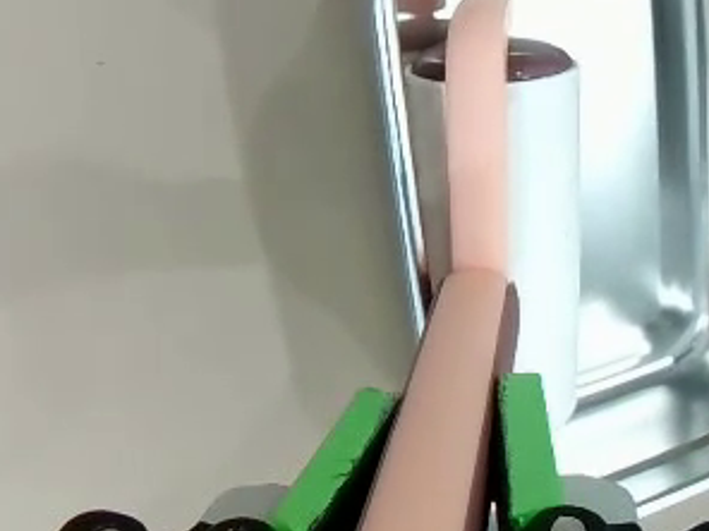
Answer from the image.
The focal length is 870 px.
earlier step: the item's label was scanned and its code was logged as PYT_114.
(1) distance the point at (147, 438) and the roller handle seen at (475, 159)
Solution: 13.5 centimetres
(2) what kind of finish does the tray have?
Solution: shiny, reflective metal
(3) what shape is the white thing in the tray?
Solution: it's a cylinder.
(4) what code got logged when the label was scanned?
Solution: the logged code was PYT_114.
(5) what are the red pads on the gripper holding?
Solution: the gripper pads are actually green, and they're holding a pinkish-tan handle.
